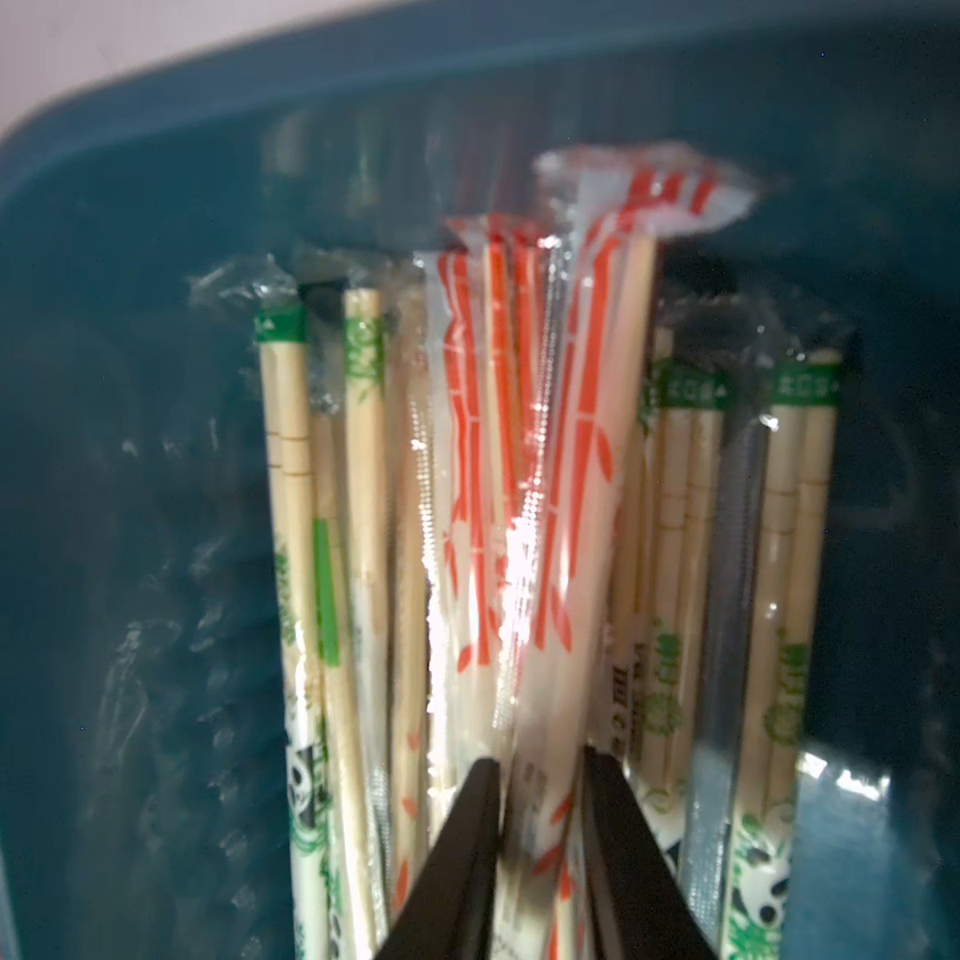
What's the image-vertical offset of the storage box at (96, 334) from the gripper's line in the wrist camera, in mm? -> It's 69 mm up.
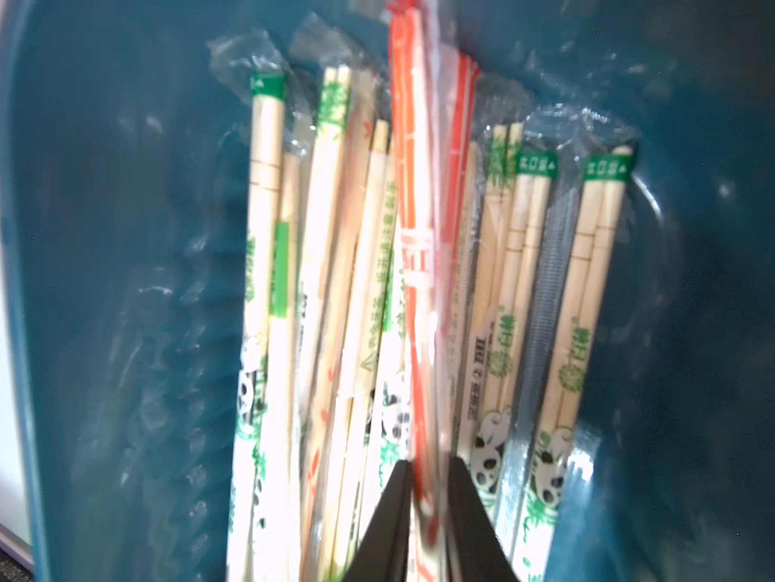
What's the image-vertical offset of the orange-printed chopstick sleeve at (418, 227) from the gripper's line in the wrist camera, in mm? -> It's 65 mm up.
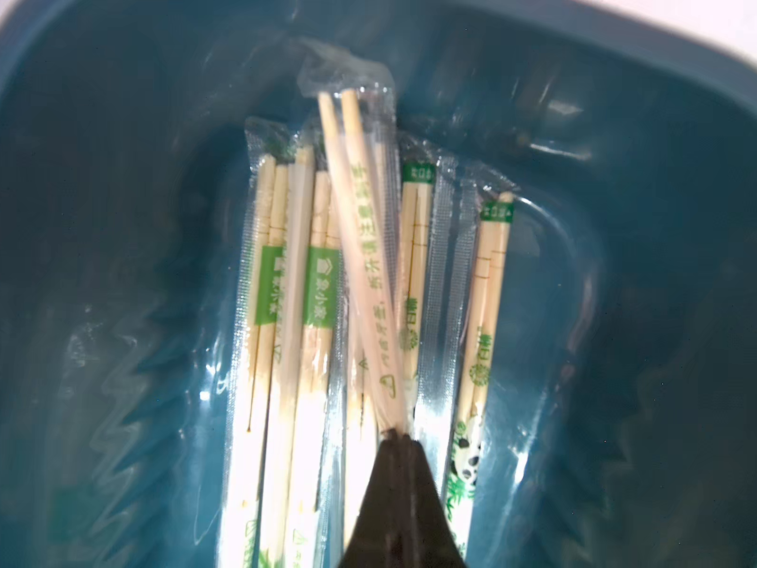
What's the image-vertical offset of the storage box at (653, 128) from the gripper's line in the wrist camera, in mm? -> It's 85 mm up.
